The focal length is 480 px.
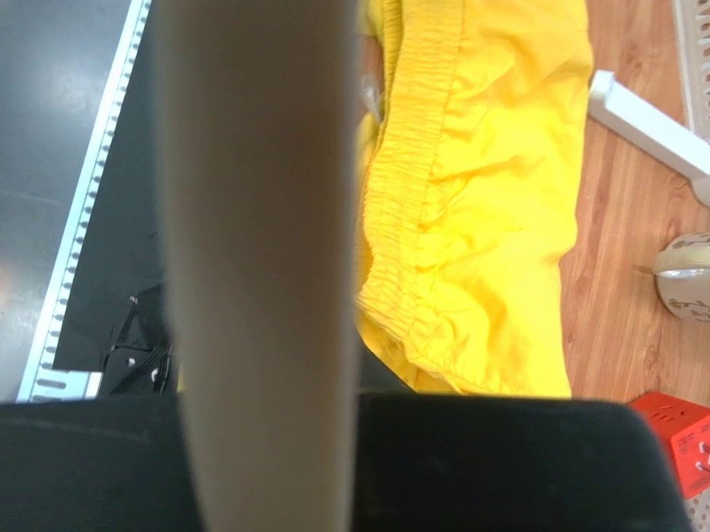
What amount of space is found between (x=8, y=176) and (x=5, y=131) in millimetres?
29

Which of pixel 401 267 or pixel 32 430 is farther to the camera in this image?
pixel 401 267

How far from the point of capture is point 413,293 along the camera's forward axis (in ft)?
1.10

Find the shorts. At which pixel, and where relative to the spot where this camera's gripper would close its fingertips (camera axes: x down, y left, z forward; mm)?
(475, 199), offset (-68, -105, 230)

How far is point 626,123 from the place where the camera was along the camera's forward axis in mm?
455

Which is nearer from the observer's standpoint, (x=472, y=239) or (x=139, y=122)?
(x=139, y=122)

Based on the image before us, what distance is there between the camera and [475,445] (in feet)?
0.11

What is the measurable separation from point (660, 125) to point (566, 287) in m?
0.18

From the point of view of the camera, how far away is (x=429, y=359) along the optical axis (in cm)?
32.7

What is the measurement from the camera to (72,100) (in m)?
0.31

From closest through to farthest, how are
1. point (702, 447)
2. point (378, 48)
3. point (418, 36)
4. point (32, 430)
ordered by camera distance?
point (32, 430)
point (418, 36)
point (378, 48)
point (702, 447)

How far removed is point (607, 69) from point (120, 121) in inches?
17.33

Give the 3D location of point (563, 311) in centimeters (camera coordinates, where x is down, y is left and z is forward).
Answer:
(4.2, -18.9, 45.0)

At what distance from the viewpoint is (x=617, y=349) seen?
1.544ft

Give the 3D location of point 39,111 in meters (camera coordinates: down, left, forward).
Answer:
(-0.104, 0.212, 0.303)

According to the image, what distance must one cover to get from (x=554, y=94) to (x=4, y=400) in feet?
1.55

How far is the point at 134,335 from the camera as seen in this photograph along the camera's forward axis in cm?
32.0

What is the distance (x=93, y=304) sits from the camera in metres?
0.31
